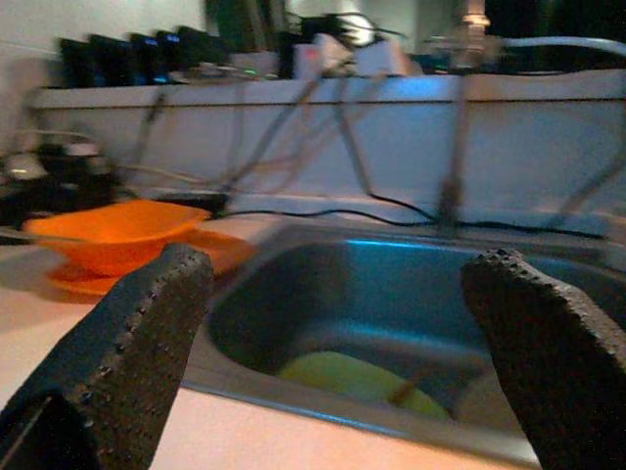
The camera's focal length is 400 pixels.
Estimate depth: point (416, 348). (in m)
0.587 metres.
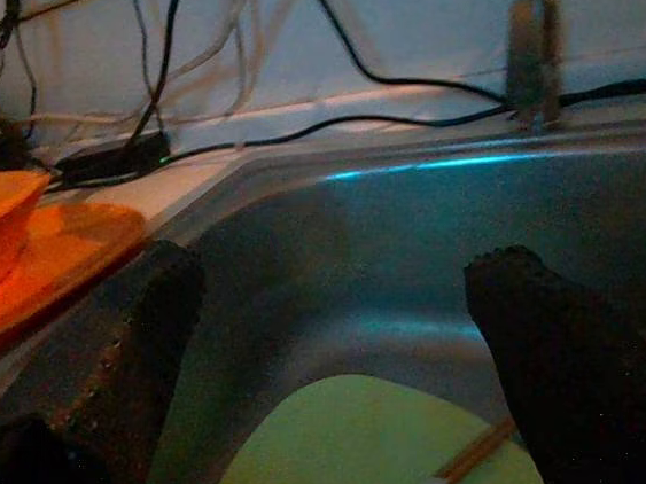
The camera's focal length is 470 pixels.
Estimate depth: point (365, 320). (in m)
0.414 metres.
